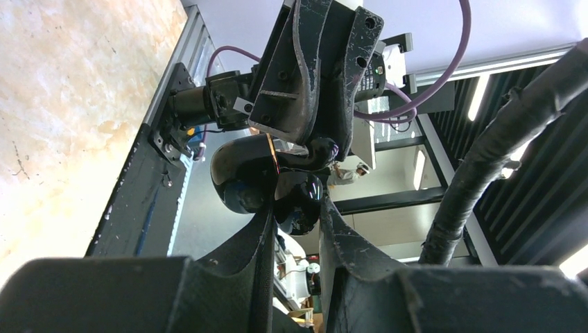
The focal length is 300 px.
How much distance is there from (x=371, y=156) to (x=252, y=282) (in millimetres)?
1117

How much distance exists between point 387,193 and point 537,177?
2020 mm

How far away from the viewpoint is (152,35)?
1.550 feet

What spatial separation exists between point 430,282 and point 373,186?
15.920 ft

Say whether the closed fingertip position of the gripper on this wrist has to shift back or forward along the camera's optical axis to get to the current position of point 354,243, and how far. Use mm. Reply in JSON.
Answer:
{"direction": "back", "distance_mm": 57}

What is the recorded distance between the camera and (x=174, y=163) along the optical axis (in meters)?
0.467

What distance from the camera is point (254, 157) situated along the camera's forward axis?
0.420ft

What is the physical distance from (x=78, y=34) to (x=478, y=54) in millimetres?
862

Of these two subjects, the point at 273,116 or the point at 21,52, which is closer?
the point at 273,116

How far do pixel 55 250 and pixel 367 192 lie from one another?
462.3cm

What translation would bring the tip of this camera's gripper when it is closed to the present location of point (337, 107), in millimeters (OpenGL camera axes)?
(20, 49, -5)

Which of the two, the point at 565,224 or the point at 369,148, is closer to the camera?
the point at 369,148

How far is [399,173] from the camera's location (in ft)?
15.888

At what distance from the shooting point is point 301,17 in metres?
0.182

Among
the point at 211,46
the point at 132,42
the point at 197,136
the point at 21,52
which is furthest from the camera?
the point at 211,46

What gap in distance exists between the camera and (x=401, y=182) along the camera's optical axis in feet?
15.644

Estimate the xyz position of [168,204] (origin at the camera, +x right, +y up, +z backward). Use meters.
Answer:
(-0.191, -0.055, -0.436)

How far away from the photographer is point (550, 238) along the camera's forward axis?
2.823 m

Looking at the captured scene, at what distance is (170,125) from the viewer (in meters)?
0.461

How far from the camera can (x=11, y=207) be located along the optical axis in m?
0.231

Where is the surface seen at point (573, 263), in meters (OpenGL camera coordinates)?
(2.248, -0.796, -2.425)

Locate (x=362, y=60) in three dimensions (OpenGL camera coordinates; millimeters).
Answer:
(41, 68, -191)

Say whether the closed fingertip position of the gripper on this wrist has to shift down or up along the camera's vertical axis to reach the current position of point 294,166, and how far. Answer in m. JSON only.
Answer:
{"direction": "up", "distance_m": 0.019}

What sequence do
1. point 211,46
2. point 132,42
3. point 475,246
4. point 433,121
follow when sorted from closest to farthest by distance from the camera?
point 132,42
point 211,46
point 475,246
point 433,121

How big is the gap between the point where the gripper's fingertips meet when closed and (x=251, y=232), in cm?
5.2

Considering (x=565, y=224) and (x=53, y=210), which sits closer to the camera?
(x=53, y=210)

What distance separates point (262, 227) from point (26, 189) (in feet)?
0.828
